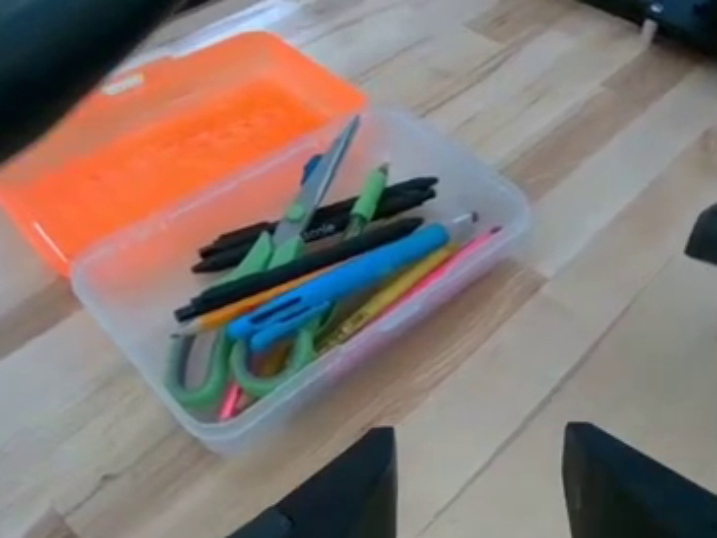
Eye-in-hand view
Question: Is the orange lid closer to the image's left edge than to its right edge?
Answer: Yes

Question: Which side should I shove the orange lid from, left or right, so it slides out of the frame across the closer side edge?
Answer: Right

